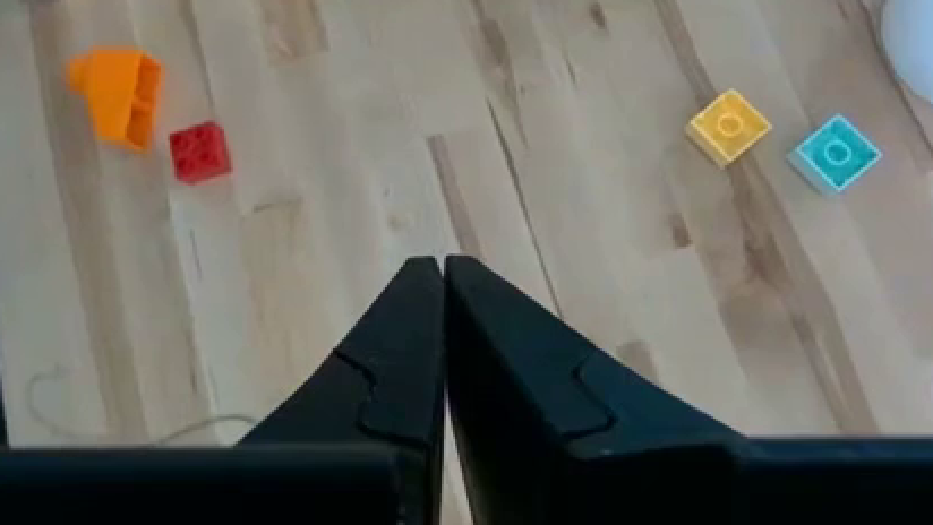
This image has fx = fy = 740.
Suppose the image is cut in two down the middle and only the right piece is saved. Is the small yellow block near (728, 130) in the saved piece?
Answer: Yes
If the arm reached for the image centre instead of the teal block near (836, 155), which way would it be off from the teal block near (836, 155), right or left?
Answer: Left
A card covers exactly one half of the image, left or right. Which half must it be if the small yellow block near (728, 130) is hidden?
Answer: Right
